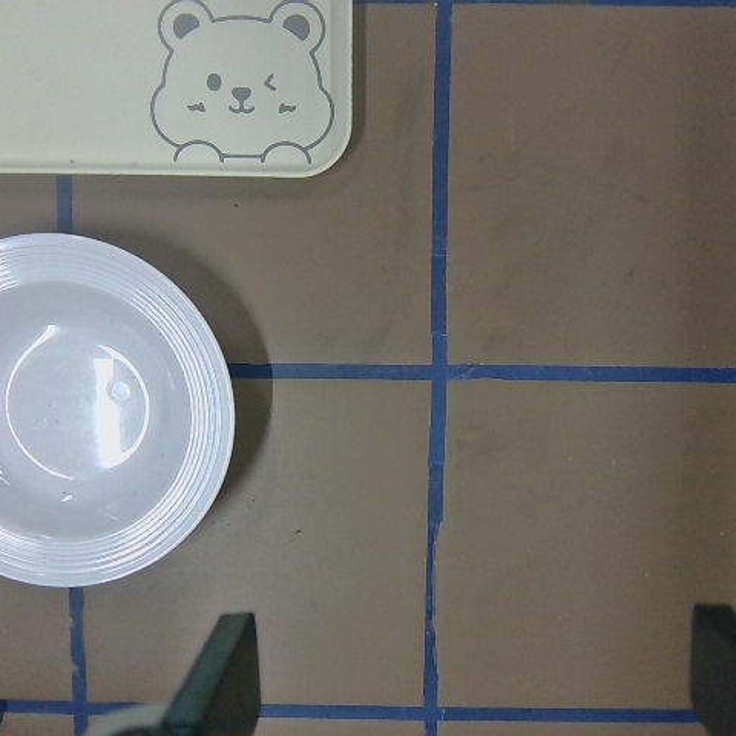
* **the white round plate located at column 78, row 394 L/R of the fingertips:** left
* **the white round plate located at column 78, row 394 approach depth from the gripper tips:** 12.2 inches
